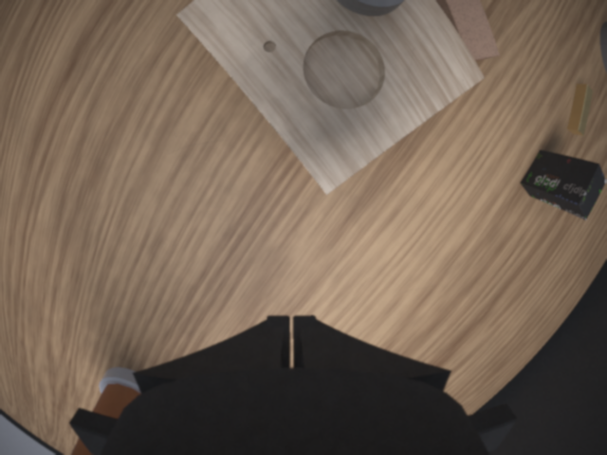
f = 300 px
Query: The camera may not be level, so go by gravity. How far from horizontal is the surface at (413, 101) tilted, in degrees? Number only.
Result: 0
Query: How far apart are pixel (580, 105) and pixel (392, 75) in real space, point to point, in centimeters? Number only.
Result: 23.9
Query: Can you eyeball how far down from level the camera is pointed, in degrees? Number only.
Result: 70
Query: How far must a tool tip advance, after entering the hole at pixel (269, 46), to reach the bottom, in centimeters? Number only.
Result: 0.5
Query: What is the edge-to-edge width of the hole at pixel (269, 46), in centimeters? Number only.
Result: 0.7
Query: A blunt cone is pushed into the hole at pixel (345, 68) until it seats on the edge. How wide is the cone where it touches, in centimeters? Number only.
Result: 4.9
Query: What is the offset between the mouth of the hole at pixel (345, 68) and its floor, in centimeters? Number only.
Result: 1.1
